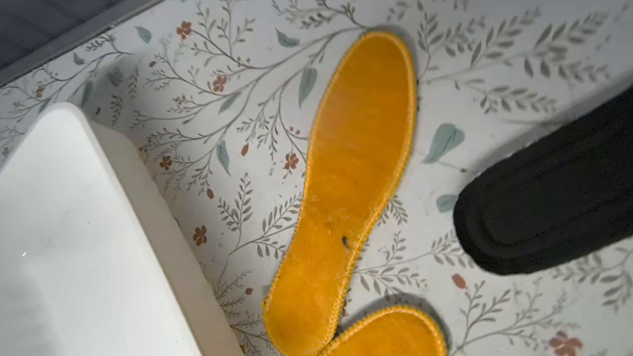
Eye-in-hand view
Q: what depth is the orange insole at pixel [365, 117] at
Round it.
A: Depth: 28 cm.
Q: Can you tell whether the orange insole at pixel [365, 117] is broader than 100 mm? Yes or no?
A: no
